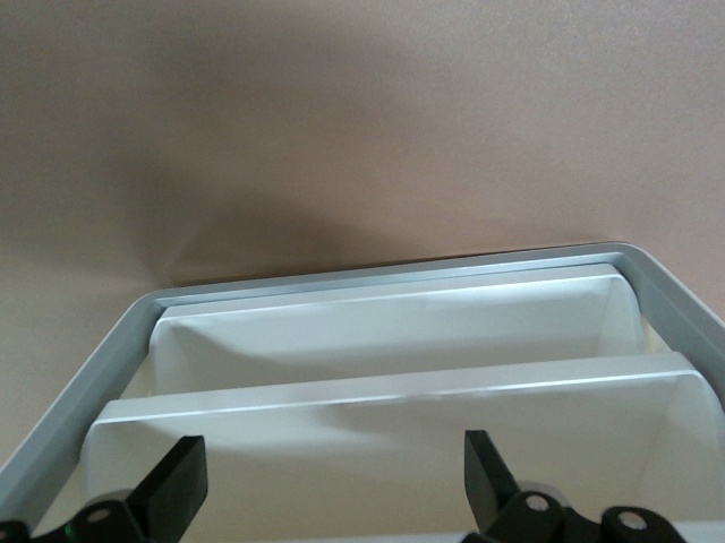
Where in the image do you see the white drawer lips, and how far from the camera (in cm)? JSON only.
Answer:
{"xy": [395, 396], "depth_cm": 17.1}

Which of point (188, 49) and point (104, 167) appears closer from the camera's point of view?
point (188, 49)

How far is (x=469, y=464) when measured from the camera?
14.3cm

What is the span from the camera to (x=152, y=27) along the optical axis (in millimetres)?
188

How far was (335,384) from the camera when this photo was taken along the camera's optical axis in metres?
0.181

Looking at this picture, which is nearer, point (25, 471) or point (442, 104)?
point (25, 471)

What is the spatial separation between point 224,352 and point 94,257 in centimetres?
9.8

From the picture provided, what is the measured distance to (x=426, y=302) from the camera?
23.2 cm

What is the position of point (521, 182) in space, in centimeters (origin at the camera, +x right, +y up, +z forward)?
(7.9, 4.7, 22.1)

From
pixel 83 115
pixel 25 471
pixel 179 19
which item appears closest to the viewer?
pixel 25 471

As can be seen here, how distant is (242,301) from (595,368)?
0.174 meters

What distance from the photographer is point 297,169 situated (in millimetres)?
222

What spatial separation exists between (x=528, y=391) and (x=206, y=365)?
17.4 cm

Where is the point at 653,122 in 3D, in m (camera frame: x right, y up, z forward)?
(0.134, 0.072, 0.203)

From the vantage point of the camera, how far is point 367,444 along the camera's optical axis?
7.17 inches

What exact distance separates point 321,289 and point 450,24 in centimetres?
14.0

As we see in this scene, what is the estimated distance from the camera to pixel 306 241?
246 millimetres

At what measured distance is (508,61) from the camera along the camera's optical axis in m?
0.191
